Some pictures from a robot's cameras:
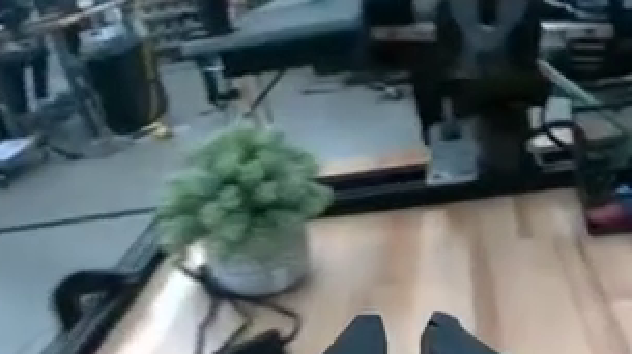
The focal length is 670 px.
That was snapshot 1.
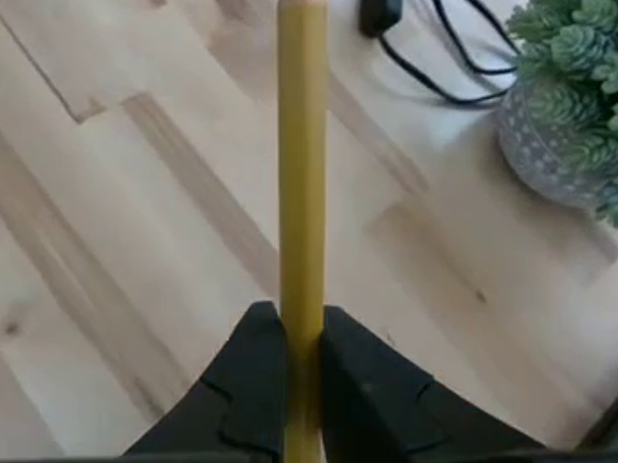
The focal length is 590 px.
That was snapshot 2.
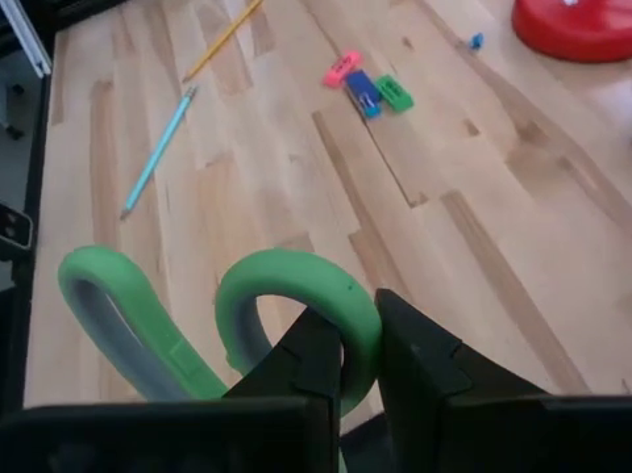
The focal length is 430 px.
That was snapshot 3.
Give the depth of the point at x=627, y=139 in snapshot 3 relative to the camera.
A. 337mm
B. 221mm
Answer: A
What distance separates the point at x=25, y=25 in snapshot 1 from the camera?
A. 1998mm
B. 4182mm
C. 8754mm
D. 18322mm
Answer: B
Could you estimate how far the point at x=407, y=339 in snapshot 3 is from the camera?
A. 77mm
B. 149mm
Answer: A
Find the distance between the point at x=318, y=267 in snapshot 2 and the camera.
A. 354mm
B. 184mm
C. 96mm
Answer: C
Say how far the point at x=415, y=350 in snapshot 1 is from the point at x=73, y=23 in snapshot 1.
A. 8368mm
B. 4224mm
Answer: B
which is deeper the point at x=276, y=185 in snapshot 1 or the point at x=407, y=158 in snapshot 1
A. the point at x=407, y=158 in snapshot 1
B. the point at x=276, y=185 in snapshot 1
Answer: A
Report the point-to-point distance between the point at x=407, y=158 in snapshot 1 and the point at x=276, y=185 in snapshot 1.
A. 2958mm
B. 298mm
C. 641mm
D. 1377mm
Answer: B
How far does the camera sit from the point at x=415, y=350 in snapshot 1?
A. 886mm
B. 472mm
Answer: B
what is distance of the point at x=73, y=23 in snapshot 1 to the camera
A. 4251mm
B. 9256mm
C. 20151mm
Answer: A
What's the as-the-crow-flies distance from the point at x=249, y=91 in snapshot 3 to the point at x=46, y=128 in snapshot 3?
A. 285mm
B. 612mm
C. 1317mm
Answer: A
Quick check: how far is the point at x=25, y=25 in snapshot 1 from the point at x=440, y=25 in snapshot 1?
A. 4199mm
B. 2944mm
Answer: A
